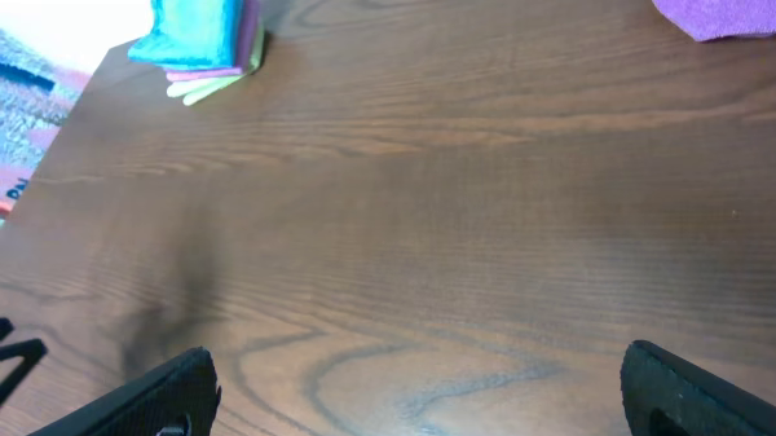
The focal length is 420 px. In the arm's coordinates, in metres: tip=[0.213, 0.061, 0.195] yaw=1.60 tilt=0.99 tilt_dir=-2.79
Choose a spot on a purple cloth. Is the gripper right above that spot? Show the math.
Purple cloth: pixel (714, 16)
Going straight down, the gripper lands at: (553, 420)
Error right in the picture ≈ 0.157 m
Error up in the picture ≈ 0.261 m
Picture right, in the arm's axes = (cos(yaw), sin(yaw)) = (cos(1.60), sin(1.60)) = (-0.029, 1.000)
Picture up, in the arm's axes = (-sin(yaw), cos(yaw)) = (-1.000, -0.029)
Move = error right * picture right + error up * picture up = 0.157 * (-0.029, 1.000) + 0.261 * (-1.000, -0.029) = (-0.266, 0.149) m
Target = tip + move = (0.213, 0.061) + (-0.266, 0.149) = (-0.053, 0.210) m
Length of the move = sqrt((-0.266)^2 + 0.149^2) = 0.305 m
Lined up (within 0.02 m)? 0.305 >= 0.02, so no
